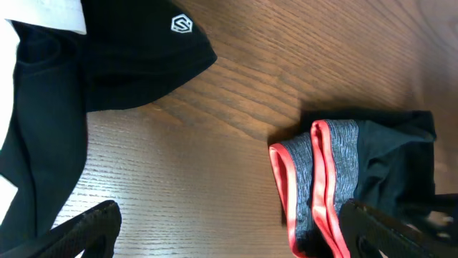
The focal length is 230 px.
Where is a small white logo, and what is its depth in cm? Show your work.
Location: (182, 22)
Edges: (172, 24), (192, 24)
Span in the image = 192 − 172 = 20 px
Physical span ≈ 1.7 cm
Depth = focal length × physical span ÷ span in the image = 230 × 1.7 ÷ 20 = 19.6 cm
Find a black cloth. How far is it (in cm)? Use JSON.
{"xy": [110, 69], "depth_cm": 16.8}
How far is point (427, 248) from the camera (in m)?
0.061
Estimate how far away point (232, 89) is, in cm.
23.1
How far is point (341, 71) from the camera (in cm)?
28.9
